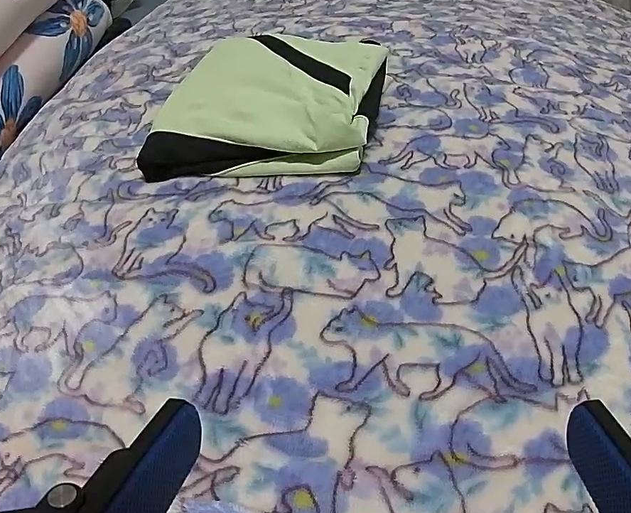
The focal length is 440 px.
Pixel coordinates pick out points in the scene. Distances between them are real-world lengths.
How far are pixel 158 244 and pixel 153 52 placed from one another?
1.853 feet

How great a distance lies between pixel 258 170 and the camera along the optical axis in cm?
47.7

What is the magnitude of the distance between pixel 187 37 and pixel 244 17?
0.455 feet

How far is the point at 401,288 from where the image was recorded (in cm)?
35.4

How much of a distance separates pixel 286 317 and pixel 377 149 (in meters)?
0.251

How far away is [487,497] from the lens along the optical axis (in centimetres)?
22.0

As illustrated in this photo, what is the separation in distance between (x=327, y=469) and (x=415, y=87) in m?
0.523

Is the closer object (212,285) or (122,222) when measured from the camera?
(212,285)

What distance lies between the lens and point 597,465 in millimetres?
80

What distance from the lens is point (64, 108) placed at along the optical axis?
677 millimetres

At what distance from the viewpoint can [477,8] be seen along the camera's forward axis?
838mm

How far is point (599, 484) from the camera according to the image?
0.078 m

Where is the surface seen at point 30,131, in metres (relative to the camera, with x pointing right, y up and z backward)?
(-0.522, 0.227, -0.644)

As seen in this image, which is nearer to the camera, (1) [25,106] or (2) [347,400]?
(2) [347,400]

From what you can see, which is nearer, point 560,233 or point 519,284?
point 519,284

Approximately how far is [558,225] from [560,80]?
1.210ft

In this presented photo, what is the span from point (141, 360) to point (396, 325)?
20.5 cm

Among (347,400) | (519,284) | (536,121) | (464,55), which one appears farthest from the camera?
(464,55)

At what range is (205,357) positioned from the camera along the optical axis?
32.4 centimetres

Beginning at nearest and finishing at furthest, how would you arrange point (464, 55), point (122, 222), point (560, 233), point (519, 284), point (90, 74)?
point (519, 284)
point (560, 233)
point (122, 222)
point (464, 55)
point (90, 74)

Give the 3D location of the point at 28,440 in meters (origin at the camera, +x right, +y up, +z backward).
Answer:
(-0.228, -0.135, -0.263)

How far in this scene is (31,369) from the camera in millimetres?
314

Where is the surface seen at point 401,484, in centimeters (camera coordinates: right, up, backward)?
(4.8, -13.7, -23.4)
